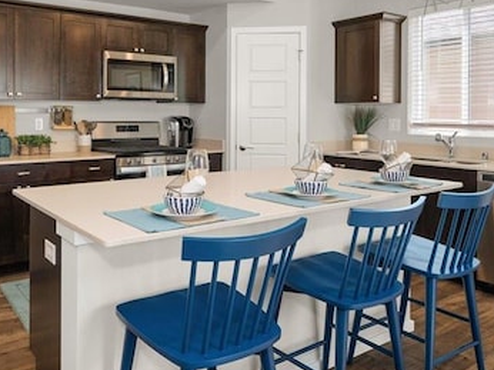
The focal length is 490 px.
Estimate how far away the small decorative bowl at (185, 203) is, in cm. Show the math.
Endpoints: (163, 202), (200, 205)
True span ≈ 13.3 cm
Apparent span = √((200 - 163)² + (205 - 202)²) = 37 px
Depth = focal length · true span / apparent span = 490 · 13.3 / 37 = 176.1 cm
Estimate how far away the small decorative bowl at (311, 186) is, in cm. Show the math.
Endpoints: (294, 186), (327, 188)
True span ≈ 14.8 cm
Apparent span = √((327 - 294)² + (188 - 186)²) = 33 px
Depth = focal length · true span / apparent span = 490 · 14.8 / 33 = 219.8 cm
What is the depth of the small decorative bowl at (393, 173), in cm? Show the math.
Endpoints: (379, 174), (410, 172)
True span ≈ 16.5 cm
Apparent span = √((410 - 379)² + (174 - 172)²) = 31 px
Depth = focal length · true span / apparent span = 490 · 16.5 / 31 = 260.8 cm
